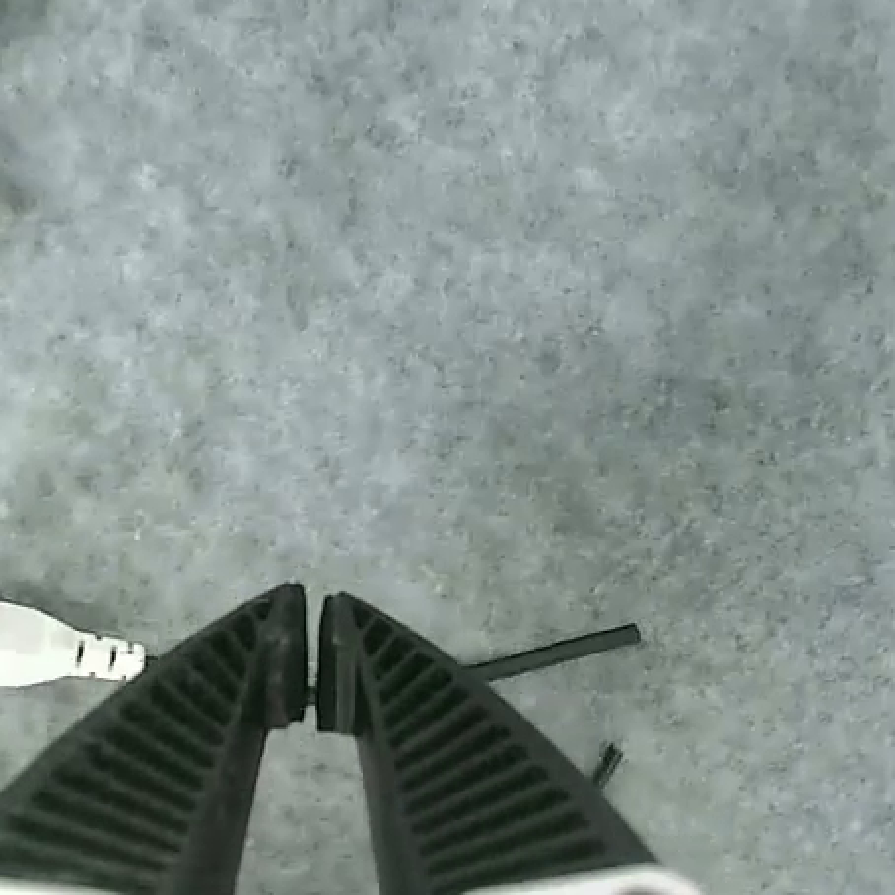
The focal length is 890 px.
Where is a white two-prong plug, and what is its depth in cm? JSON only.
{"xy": [0, 645], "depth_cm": 20.9}
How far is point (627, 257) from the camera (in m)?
0.217
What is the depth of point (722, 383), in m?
0.230
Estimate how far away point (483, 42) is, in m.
0.199
